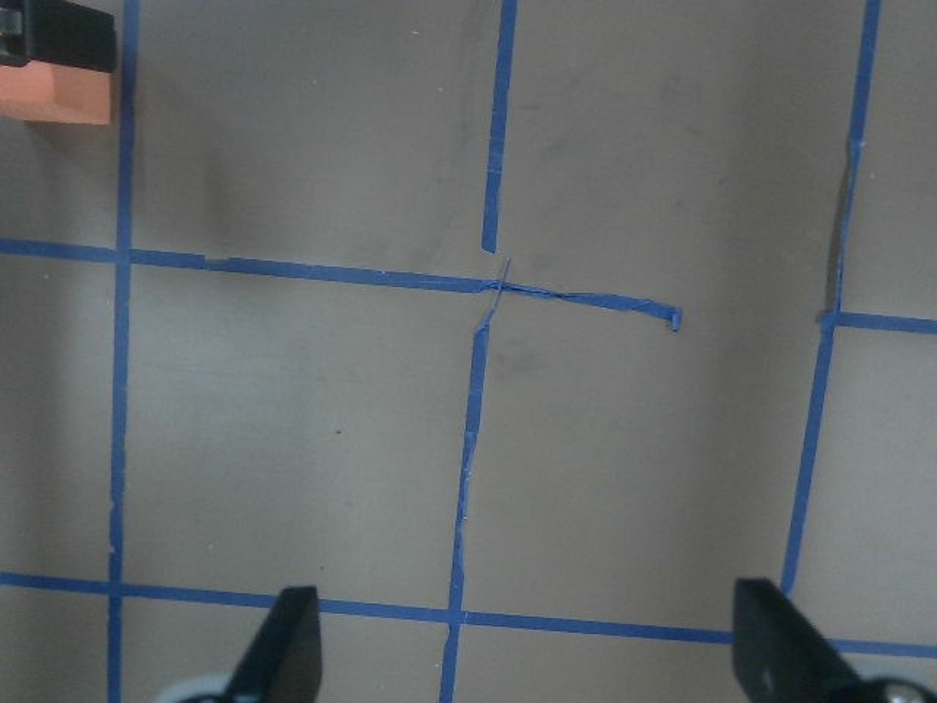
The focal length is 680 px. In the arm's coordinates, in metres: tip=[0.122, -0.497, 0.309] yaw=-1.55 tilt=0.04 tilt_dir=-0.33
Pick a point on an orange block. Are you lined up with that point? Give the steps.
Orange block: at (40, 91)
Spot straight below the gripper: (486, 409)
Offset right in the image ≈ -0.251 m
Offset up in the image ≈ 0.198 m
Image right, in the arm's axes = (cos(yaw), sin(yaw)) = (cos(-1.55), sin(-1.55)) = (0.021, -1.000)
Image up, in the arm's axes = (-sin(yaw), cos(yaw)) = (1.000, 0.021)
Move = offset right × image right + offset up × image up = -0.251 × (0.021, -1.000) + 0.198 × (1.000, 0.021) = (0.193, 0.255) m
Target = tip + move = (0.122, -0.497) + (0.193, 0.255) = (0.315, -0.242) m
Length of the move = √(0.193² + 0.255²) = 0.320 m
Lined up (within 0.02 m)? 0.320 ≥ 0.02, so no
